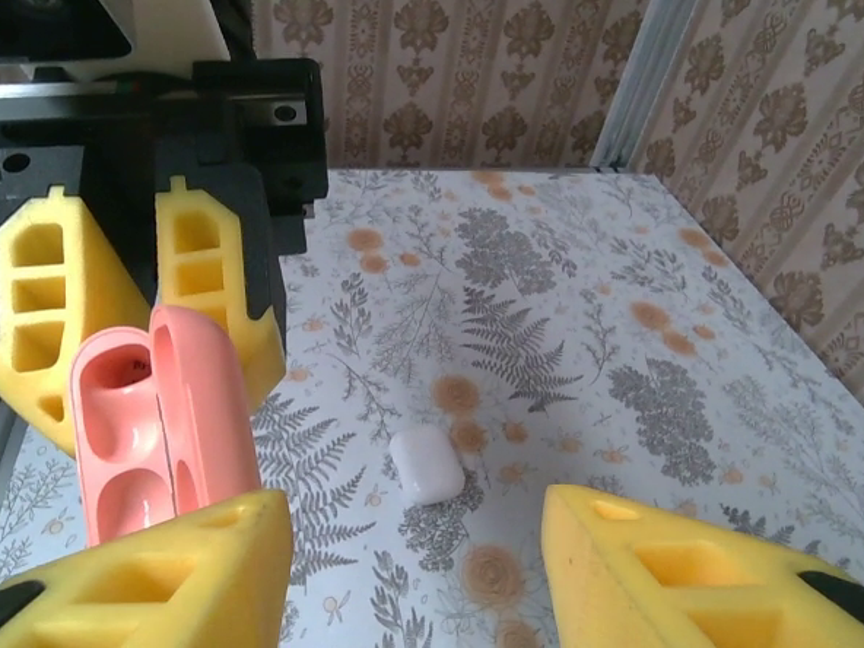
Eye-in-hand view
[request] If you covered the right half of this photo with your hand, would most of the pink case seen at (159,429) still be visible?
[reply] yes
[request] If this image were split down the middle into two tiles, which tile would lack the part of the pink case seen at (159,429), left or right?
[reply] right
